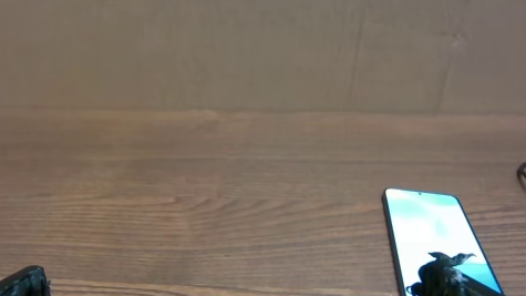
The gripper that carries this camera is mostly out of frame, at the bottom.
Sideways distance, fingertips to the phone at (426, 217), in cm? Tell me briefly. 20 cm right or so.
Estimate how much forward motion is left before the fingertips draw even with the phone. (in cm) Tell me briefly. It's 23 cm.
